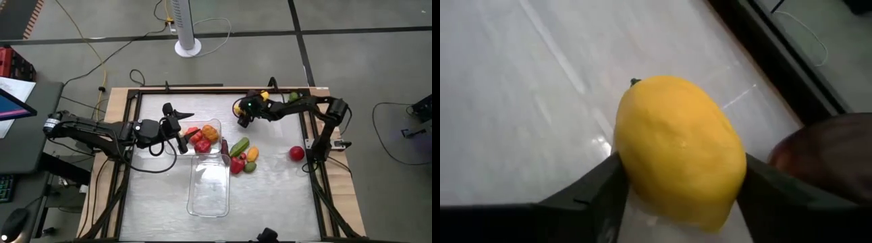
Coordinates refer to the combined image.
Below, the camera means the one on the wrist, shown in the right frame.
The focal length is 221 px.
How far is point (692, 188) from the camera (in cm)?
7.8
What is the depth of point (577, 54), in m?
0.144
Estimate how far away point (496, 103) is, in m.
0.122
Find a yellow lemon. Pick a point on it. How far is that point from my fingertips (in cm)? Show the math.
Where the fingertips would meet: at (677, 159), depth ≈ 10.9 cm
Yellow lemon: at (680, 152), depth ≈ 7.9 cm
Ahead = object depth - fingertip depth = 7.9 - 10.9 = -3.0 cm
Right of the fingertips ≈ -0.2 cm
Down from the fingertips ≈ -0.8 cm
Straight-line distance = √(ahead² + right² + down²) = √((-3.0)² + (-0.2)² + (-0.8)²) = 3.1 cm
